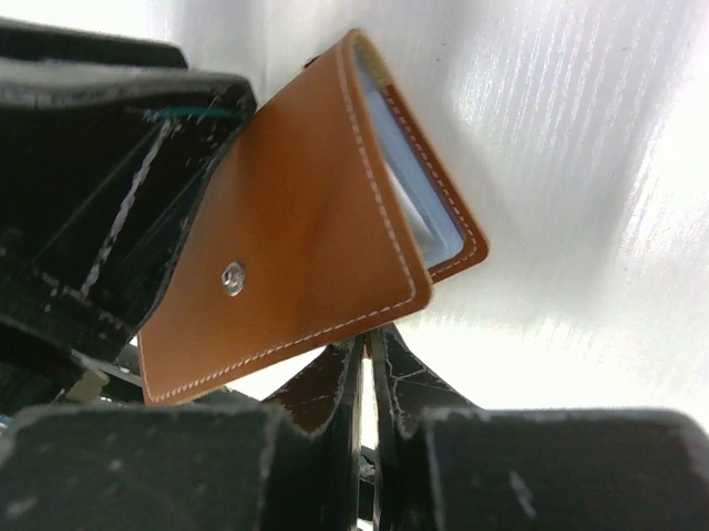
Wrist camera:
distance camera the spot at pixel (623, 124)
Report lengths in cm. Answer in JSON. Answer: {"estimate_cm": 11.6}
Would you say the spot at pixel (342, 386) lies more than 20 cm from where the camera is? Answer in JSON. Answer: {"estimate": false}
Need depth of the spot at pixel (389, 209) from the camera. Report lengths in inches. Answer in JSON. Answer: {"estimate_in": 4.3}
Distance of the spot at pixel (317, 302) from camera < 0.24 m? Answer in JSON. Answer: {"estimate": true}
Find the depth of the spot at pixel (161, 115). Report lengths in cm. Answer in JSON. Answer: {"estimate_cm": 11.7}
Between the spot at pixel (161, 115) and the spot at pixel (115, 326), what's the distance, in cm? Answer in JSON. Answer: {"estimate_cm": 5.2}
